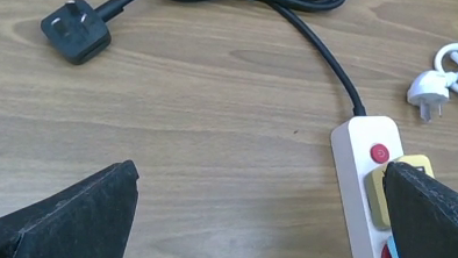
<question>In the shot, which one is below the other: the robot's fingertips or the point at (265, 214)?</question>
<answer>In the shot, the point at (265, 214) is below the robot's fingertips.</answer>
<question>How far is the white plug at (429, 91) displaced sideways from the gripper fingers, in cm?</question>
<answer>13.4 cm to the right or so.</answer>
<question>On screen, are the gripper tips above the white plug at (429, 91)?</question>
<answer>No.</answer>
